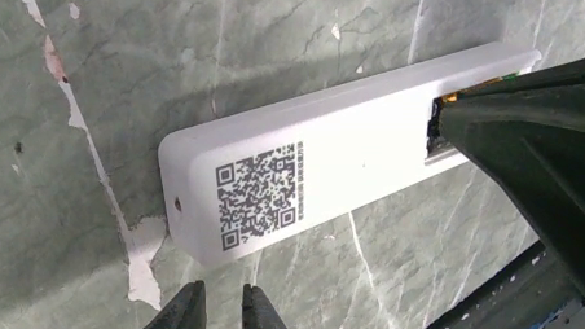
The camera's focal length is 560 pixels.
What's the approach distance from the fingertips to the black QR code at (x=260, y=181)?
2.5 cm
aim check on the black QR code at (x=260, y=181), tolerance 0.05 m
yes
